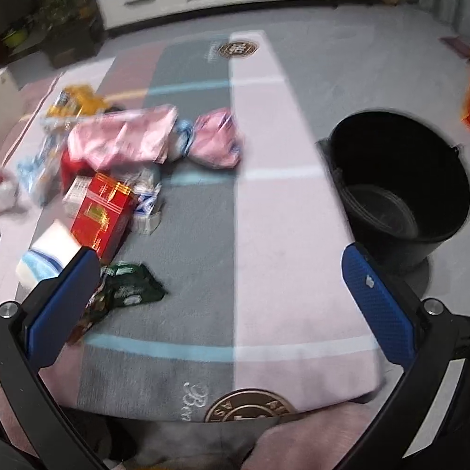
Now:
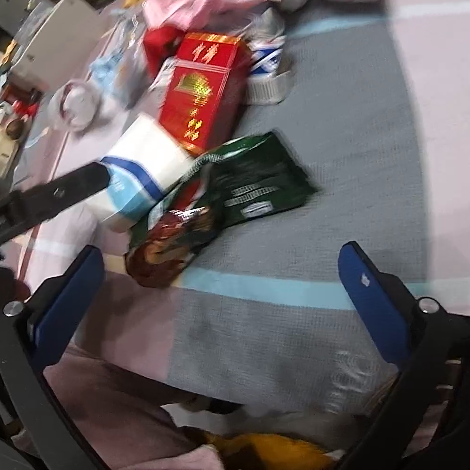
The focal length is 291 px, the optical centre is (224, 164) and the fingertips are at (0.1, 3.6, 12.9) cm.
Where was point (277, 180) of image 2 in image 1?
[144, 286]
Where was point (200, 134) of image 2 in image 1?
[99, 249]
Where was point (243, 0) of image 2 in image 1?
[138, 158]
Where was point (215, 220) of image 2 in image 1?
[107, 305]
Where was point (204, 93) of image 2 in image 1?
[104, 223]
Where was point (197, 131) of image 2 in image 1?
[98, 245]
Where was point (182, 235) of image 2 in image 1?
[86, 311]
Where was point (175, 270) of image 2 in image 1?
[80, 332]
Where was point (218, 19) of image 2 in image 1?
[119, 166]
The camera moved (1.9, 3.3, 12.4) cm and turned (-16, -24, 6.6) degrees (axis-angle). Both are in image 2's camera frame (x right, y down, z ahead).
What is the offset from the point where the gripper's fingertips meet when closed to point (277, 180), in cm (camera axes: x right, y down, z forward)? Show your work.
Match in image 1: (144, 286)
Lens distortion: too large to triangulate
Estimated depth: about 16.2 cm
Right of the camera = (x - centre x) * depth / focal length = (277 - 224) * 16.2 / 291 = 3.0 cm
Down from the camera = (y - centre y) * depth / focal length = (180 - 164) * 16.2 / 291 = 0.9 cm
From the fingertips = (right, down, depth) - fingertips = (3.0, 0.9, 16.2) - (0.1, 3.6, 12.9) = (2.9, -2.7, 3.3) cm
Between the fingers? no
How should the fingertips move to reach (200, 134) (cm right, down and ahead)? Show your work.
Match in image 1: (99, 249)
Lens distortion: too large to triangulate
Estimated depth: about 20.4 cm
Right of the camera = (x - centre x) * depth / focal length = (200 - 224) * 20.4 / 291 = -1.7 cm
Down from the camera = (y - centre y) * depth / focal length = (134 - 164) * 20.4 / 291 = -2.1 cm
From the fingertips = (right, down, depth) - fingertips = (-1.7, -2.1, 20.4) - (0.1, 3.6, 12.9) = (-1.8, -5.7, 7.5) cm
Between the fingers? no
